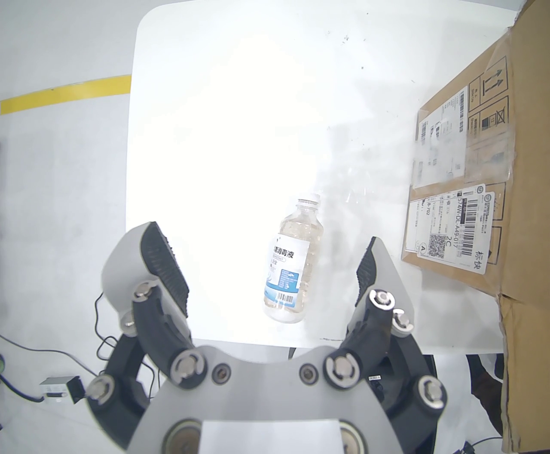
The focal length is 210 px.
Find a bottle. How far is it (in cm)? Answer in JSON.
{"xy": [294, 257], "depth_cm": 26.6}
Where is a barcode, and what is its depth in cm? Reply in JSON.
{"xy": [465, 248], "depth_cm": 19.1}
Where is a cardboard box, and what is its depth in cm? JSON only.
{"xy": [484, 131], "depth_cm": 17.5}
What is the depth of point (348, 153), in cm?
32.4
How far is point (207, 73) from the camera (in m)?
0.343
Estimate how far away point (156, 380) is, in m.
0.994
